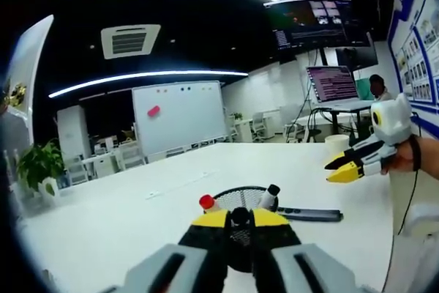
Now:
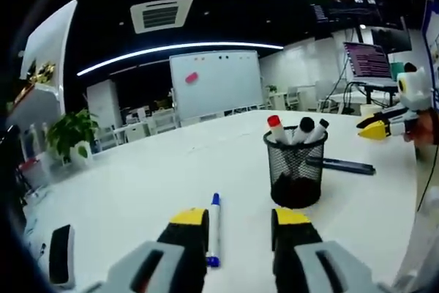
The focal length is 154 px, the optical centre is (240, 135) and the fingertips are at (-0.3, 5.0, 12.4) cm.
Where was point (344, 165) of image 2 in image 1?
[307, 215]
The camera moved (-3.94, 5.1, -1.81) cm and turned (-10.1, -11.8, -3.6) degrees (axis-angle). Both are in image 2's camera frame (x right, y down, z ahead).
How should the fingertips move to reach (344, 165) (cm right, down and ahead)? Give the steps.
Match in image 1: (307, 215)
Lens distortion: too large to triangulate
Estimated depth ≈ 23.6 cm
Right of the camera ≈ 19.6 cm
Down from the camera ≈ 5.8 cm
From the fingertips = (right, down, depth) − fingertips = (19.6, 5.8, 23.6) − (-0.3, 5.0, 12.4) = (19.9, 0.8, 11.2) cm
Would closing now pinch that exact spot? no
